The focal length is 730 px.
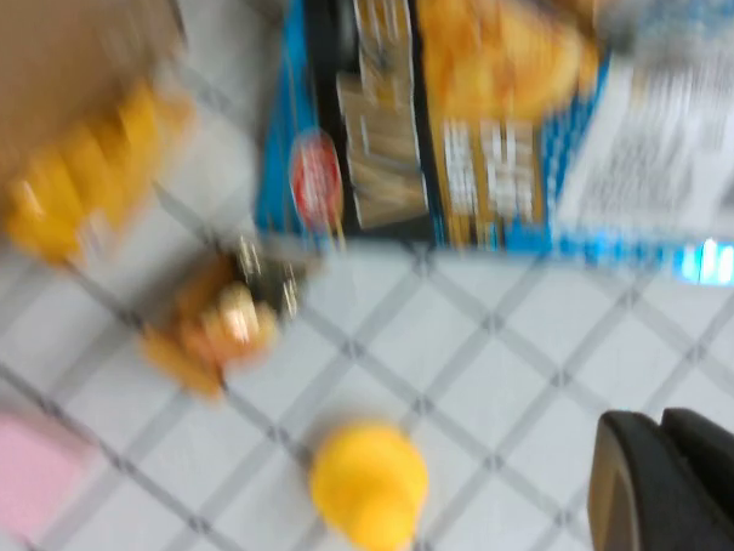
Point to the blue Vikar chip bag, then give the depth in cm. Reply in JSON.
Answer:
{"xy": [468, 113], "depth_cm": 29.5}

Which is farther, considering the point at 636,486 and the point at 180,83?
the point at 180,83

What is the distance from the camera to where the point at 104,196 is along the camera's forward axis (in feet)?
0.978

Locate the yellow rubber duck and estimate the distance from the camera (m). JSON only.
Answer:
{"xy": [368, 487], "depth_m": 0.298}

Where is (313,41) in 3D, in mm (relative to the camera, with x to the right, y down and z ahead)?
(-23, -101, 318)

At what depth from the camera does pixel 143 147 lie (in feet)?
1.013

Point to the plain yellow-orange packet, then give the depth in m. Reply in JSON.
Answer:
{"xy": [86, 179], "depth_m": 0.289}

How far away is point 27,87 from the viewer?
0.232m

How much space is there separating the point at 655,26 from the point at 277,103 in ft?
0.549

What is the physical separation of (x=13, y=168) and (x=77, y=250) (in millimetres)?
45

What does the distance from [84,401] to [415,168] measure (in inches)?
7.04

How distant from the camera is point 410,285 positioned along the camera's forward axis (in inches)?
13.60

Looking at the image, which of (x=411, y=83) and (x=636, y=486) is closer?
(x=636, y=486)

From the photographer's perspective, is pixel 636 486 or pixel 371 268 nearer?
pixel 636 486

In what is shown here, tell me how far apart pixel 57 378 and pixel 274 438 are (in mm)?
100

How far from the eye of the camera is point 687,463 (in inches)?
3.66

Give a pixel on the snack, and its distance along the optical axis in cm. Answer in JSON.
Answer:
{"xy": [220, 324], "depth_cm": 29.9}

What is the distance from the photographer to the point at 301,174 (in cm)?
33.3

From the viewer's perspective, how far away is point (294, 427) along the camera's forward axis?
0.334 metres

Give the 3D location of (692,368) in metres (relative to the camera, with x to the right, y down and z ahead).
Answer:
(0.154, 0.044, 0.349)

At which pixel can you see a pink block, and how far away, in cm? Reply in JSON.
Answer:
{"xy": [27, 470], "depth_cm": 29.7}

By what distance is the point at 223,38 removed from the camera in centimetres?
34.6
